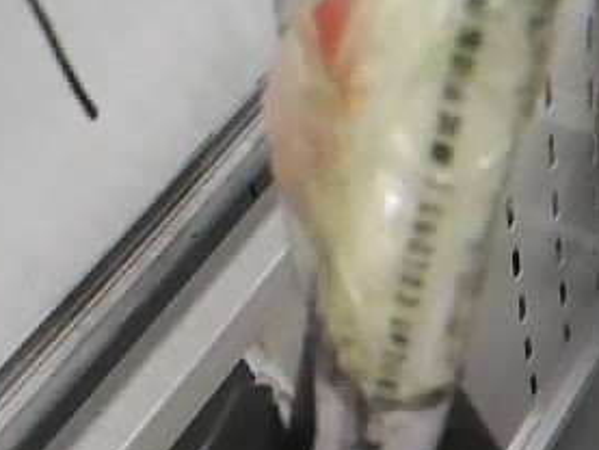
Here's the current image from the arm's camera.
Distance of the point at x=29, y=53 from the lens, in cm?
20.8 cm
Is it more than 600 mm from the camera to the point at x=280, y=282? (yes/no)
no
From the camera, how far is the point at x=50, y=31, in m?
0.210 m
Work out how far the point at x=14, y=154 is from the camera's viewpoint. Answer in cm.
21.6 cm
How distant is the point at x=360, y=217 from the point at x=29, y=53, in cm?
14.5 cm
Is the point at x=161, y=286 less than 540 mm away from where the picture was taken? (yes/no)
yes
